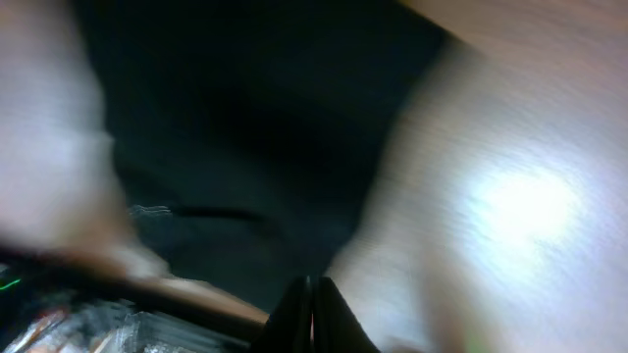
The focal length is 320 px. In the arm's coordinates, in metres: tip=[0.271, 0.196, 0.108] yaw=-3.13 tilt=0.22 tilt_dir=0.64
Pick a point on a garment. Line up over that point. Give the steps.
Garment: pixel (258, 86)
Where the gripper would land: (346, 134)
Error right in the picture ≈ -0.053 m
Error up in the picture ≈ 0.027 m
Picture right, in the arm's axes = (cos(yaw), sin(yaw)) = (cos(-3.13), sin(-3.13)) = (-1.000, -0.012)
Picture up, in the arm's axes = (-sin(yaw), cos(yaw)) = (0.012, -1.000)
Move = error right * picture right + error up * picture up = -0.053 * (-1.000, -0.012) + 0.027 * (0.012, -1.000) = (0.053, -0.026) m
Goal = tip + move = (0.271, 0.196) + (0.053, -0.026) = (0.324, 0.170) m
Length of the move = sqrt(0.053^2 + (-0.026)^2) = 0.059 m
Lined up before the move (within 0.02 m)? 0.059 >= 0.02, so no
